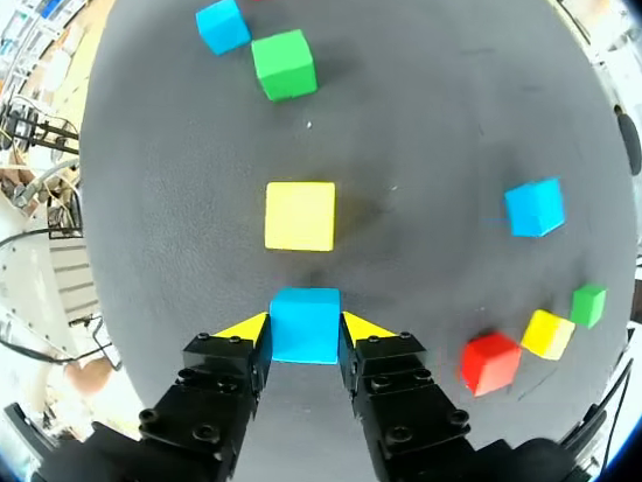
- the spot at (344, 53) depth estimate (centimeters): 12.9
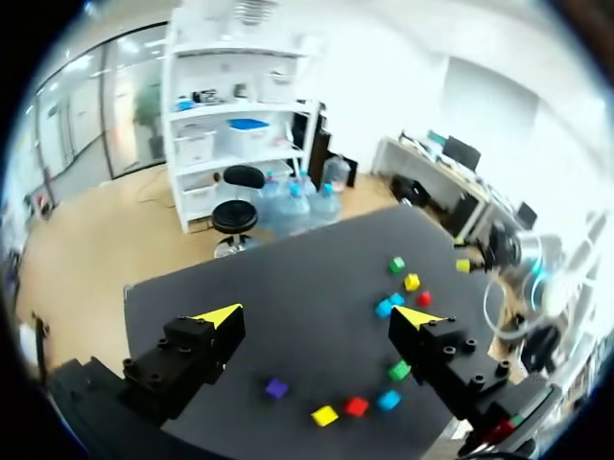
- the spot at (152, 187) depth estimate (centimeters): 181.6
